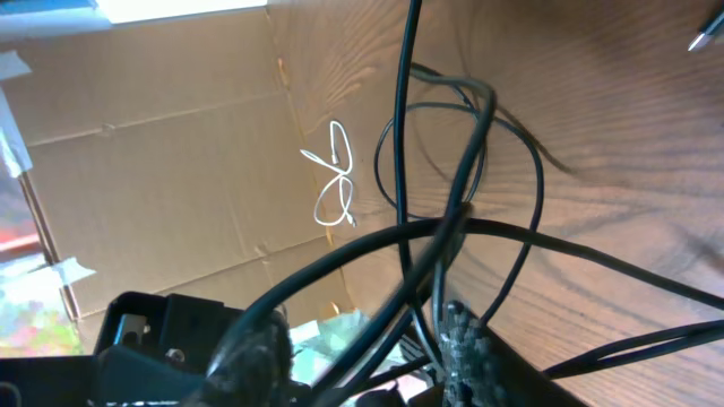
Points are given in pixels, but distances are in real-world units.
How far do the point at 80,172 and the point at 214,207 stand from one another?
0.962ft

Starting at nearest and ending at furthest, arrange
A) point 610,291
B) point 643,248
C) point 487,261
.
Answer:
point 643,248 < point 610,291 < point 487,261

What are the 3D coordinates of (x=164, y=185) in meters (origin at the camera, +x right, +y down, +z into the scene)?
(-0.459, -0.037, 0.864)

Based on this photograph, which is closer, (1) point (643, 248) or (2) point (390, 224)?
(1) point (643, 248)

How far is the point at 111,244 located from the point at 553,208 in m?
0.906

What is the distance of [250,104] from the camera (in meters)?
0.924

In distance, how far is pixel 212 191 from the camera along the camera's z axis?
35.25 inches

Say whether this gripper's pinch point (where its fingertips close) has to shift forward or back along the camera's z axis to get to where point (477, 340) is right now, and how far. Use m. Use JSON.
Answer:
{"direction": "back", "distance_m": 0.025}

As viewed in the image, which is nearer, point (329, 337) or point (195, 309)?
point (195, 309)

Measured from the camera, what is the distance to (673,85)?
0.173m

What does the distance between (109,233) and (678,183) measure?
3.198ft

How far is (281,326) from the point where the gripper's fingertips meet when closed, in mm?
22

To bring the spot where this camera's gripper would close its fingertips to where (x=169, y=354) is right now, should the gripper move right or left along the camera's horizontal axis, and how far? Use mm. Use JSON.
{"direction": "left", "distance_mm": 86}

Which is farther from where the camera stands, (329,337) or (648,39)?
(329,337)

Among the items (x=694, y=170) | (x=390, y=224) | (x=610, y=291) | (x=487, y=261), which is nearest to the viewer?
(x=694, y=170)

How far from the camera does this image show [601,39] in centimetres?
19.7

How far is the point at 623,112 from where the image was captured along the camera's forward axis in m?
0.197

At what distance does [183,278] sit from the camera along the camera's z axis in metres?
0.870

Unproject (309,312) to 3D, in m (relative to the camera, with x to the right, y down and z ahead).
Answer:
(-0.129, 0.292, 0.965)

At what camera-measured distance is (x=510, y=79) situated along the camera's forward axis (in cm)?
26.3

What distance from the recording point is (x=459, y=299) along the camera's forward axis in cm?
42.9

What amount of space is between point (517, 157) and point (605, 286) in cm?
10.7

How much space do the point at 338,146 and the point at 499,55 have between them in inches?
17.79

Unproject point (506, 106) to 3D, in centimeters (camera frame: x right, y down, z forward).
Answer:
(11.1, -7.2, 27.6)

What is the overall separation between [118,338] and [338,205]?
65.7 centimetres

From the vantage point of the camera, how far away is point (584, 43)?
0.206 m

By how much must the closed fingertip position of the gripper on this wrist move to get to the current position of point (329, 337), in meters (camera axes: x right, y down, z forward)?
(-0.075, 0.319, 0.859)
